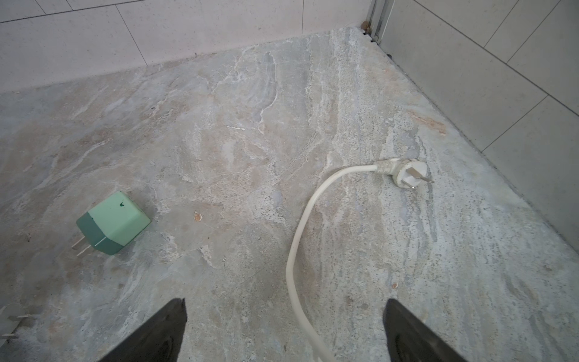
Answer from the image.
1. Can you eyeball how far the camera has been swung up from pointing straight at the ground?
approx. 34 deg
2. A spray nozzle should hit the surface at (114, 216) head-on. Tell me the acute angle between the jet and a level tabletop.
approx. 86 deg
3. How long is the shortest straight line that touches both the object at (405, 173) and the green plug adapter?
approx. 24 cm
